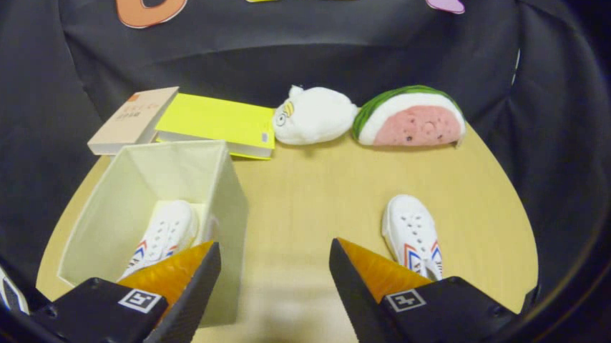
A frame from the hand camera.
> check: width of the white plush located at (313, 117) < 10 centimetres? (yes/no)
no
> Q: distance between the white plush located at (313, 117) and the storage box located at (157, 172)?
about 32.8 centimetres
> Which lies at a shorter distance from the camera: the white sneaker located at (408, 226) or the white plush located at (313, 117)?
the white sneaker
